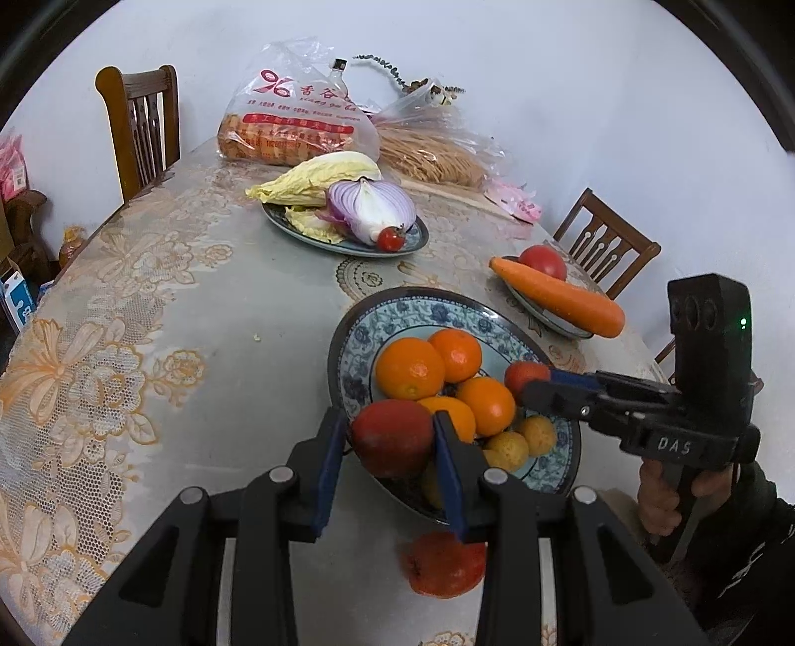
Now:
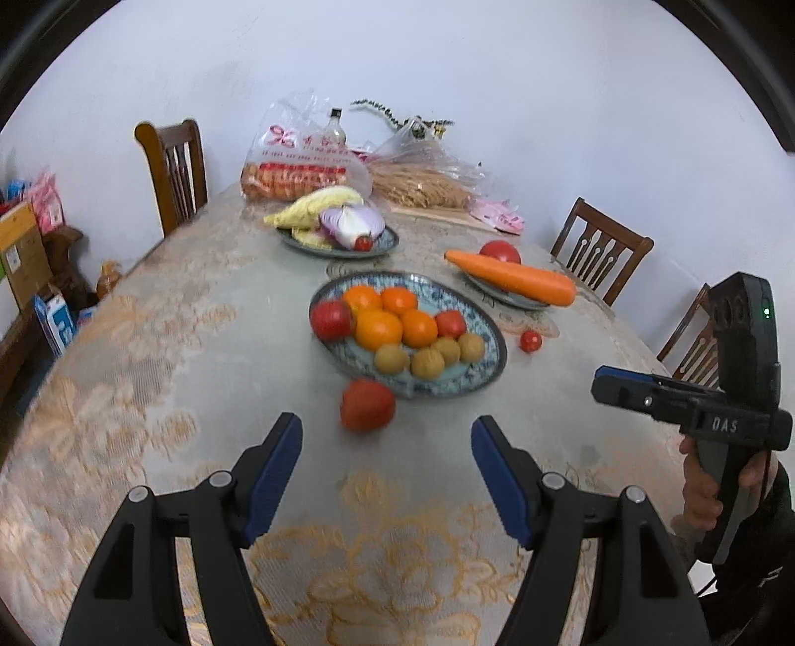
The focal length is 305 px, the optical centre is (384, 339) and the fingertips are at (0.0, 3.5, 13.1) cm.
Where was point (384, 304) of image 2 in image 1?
[448, 364]
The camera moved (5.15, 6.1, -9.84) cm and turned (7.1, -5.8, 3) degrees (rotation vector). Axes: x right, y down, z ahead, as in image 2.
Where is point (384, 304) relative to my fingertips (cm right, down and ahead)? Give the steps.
Match in image 1: (448, 364)
Lens distortion: small
Without the rotation = (448, 364) rotated by (-7.1, 5.8, -3) degrees = (485, 399)
Disparity in x = 485 - 384 = 101 px
Pixels from centre = 485 - 384 = 101 px
Depth = (focal length × move right - pixels from centre × move ahead) / disparity = (305 × 5.15 - 101 × (-9.84)) / 101 = (1570.75 - (-993.84)) / 101 = 2564.59 / 101 = 25.4 cm
Right of the camera = (x - centre x) × depth / focal length = (384 - 384) × 25.4 / 305 = 0.0 cm
Down from the camera = (y - centre y) × depth / focal length = (304 - 339) × 25.4 / 305 = -2.9 cm
From the fingertips = (right, down, depth) - fingertips = (0.0, -2.9, 25.4) - (0.0, 3.5, 13.1) = (0.0, -6.4, 12.3) cm
Between the fingers? no
